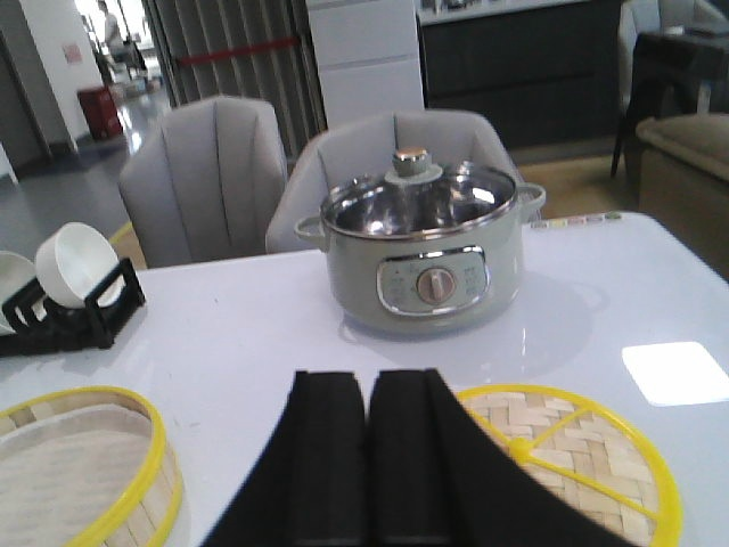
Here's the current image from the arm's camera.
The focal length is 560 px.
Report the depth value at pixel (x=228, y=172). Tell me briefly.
In this image, the depth of pixel (x=228, y=172) is roughly 156.8 centimeters.
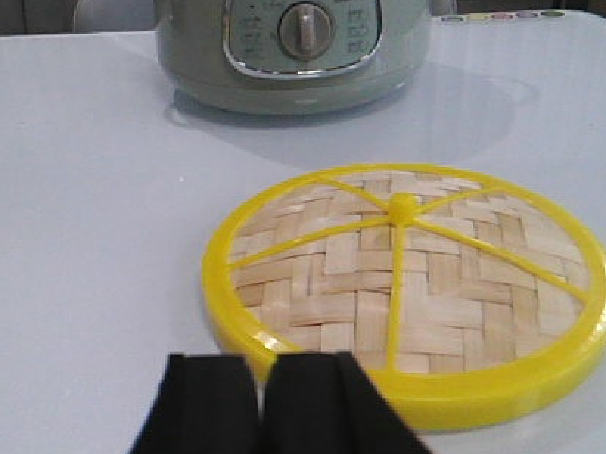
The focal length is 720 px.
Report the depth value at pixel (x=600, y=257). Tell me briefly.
In this image, the depth of pixel (x=600, y=257) is roughly 39.7 centimeters.
